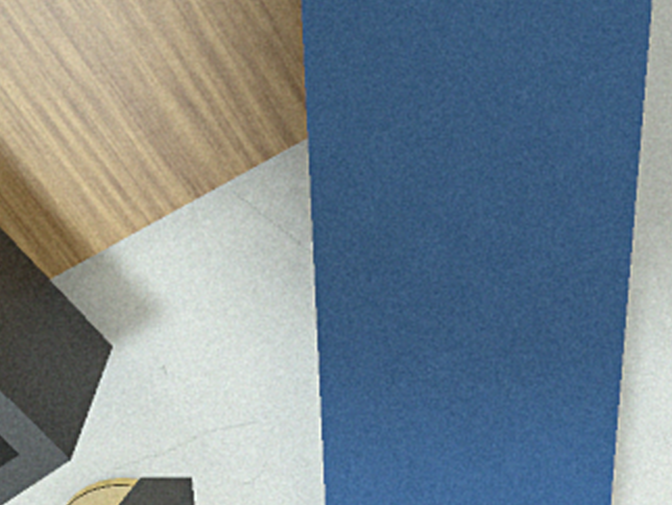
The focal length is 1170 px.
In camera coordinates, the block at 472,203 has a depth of 13.2 centimetres.
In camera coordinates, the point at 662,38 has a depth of 15.1 centimetres.
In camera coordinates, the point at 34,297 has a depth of 15.7 centimetres.
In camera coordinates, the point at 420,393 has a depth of 14.2 centimetres.
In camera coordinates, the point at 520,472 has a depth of 14.6 centimetres.
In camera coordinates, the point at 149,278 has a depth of 16.6 centimetres.
